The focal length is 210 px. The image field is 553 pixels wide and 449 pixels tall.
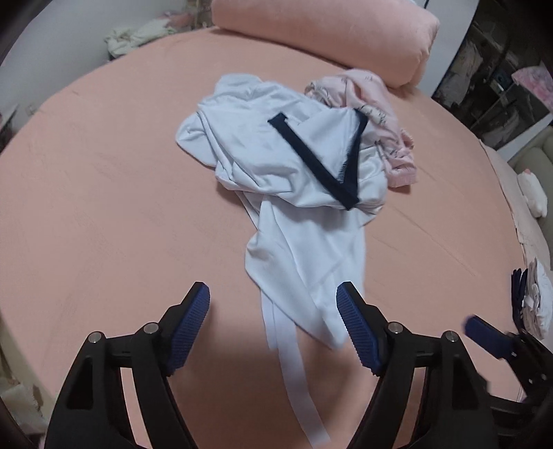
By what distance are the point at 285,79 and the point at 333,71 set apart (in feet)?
0.733

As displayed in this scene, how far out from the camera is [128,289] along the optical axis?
0.143m

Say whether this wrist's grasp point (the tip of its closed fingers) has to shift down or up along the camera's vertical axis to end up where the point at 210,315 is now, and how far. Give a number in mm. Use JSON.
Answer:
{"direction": "down", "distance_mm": 29}

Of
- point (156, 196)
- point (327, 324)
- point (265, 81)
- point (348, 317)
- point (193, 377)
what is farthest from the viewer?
point (265, 81)

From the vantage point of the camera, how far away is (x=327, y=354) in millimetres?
148

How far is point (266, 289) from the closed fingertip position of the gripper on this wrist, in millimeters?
33

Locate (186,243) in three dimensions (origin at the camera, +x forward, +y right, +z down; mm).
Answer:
(172, -74, 10)

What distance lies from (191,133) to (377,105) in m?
0.247

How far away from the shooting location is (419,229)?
0.760 feet

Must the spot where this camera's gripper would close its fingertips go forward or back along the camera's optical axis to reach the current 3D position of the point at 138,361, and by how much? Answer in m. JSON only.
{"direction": "back", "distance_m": 0.078}

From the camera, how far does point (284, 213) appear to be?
18.4 cm

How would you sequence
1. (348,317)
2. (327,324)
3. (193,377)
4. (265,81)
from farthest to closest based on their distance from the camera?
(265,81) > (327,324) > (193,377) > (348,317)

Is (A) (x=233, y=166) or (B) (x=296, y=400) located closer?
(B) (x=296, y=400)

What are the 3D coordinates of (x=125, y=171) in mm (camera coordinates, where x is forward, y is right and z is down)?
(195, -168, -68)

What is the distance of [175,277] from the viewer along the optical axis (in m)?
0.157

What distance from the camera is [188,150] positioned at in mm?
217

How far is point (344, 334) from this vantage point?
0.506 feet

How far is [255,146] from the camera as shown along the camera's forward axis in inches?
6.87

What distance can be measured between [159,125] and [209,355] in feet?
0.921

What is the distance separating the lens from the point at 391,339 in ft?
0.222

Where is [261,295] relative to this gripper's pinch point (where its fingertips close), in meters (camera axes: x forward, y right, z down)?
(0.032, -0.009, 0.016)

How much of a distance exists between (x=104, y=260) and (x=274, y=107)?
24.0 centimetres

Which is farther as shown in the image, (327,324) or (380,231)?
(380,231)

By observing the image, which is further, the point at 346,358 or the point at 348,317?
the point at 346,358

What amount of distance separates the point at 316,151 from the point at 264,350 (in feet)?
0.564

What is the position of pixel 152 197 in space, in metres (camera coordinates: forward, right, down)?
(0.186, -0.119, -0.034)

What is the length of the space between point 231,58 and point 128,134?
36.0cm
